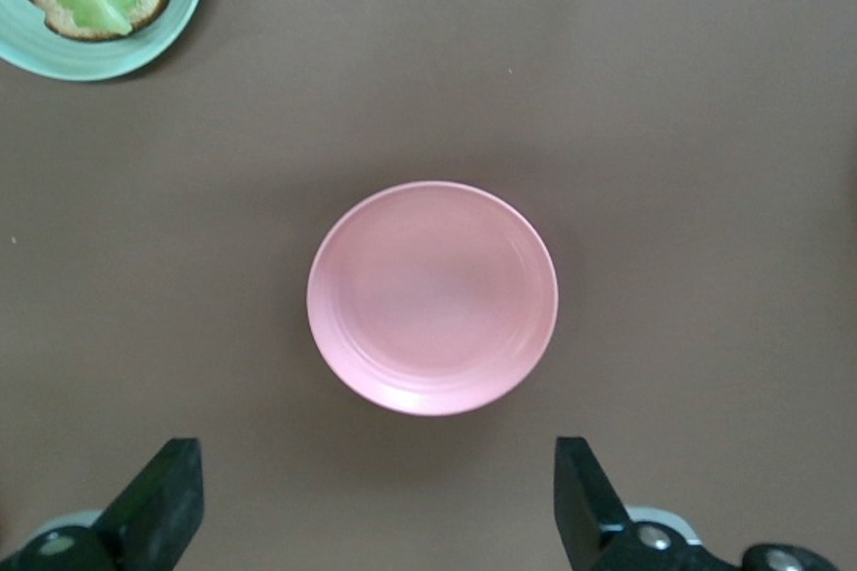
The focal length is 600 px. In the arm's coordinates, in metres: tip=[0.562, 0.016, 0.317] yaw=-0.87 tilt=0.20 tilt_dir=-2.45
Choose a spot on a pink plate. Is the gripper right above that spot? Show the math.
Pink plate: at (432, 294)
Spot straight below the gripper: (404, 192)
Gap right in the picture ~ 0.020 m
Gap up in the picture ~ -0.091 m
Picture right, in the arm's axes = (cos(yaw), sin(yaw)) = (cos(-0.87), sin(-0.87)) = (0.645, -0.764)
Picture up, in the arm's axes = (-sin(yaw), cos(yaw)) = (0.764, 0.645)
Move = gap right * picture right + gap up * picture up = 0.020 * (0.645, -0.764) + (-0.091) * (0.764, 0.645) = (-0.057, -0.074) m
New position = tip + move = (0.562, 0.016) + (-0.057, -0.074) = (0.505, -0.058) m
Distance to move = sqrt((-0.057)**2 + (-0.074)**2) = 0.093 m
Lined up (within 0.02 m)? 0.093 >= 0.02, so no
